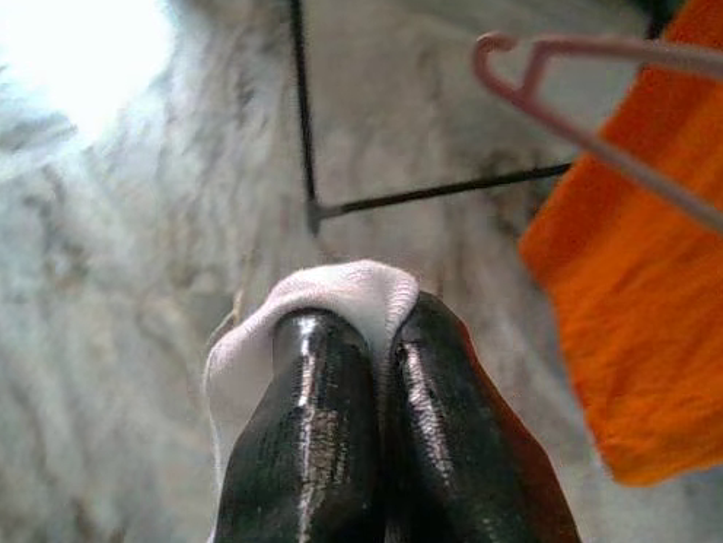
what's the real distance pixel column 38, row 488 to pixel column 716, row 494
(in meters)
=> 0.873 m
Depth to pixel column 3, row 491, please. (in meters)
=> 0.682 m
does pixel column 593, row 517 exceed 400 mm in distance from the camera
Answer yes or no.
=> Yes
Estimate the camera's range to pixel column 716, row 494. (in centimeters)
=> 80.9 cm
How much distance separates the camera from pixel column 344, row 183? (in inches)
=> 39.3 in
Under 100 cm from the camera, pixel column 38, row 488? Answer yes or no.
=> Yes
